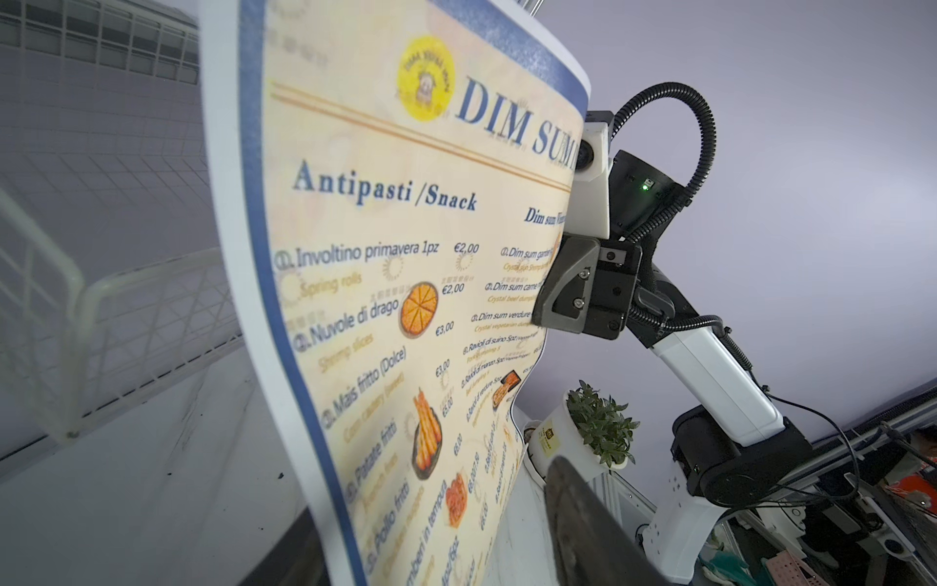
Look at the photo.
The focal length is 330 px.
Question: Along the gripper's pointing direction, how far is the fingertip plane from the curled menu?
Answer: 0.022m

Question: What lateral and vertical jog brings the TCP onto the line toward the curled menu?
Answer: 0.015m left, 0.086m up

